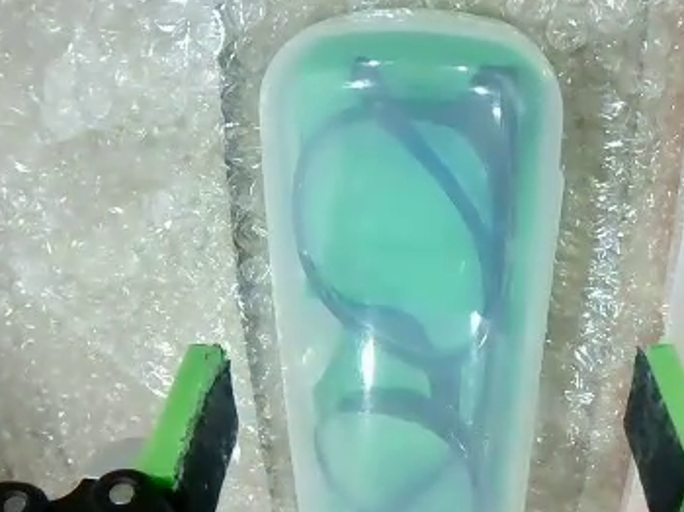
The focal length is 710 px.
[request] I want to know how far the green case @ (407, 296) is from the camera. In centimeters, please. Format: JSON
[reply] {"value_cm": 15.3}
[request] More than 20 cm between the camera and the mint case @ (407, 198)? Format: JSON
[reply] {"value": false}
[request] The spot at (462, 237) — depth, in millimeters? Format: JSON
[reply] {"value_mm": 146}
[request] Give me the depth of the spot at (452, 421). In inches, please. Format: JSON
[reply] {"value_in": 6.5}
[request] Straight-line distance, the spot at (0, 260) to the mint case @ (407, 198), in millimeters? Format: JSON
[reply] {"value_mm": 132}
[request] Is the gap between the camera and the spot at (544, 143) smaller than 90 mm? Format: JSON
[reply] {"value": false}
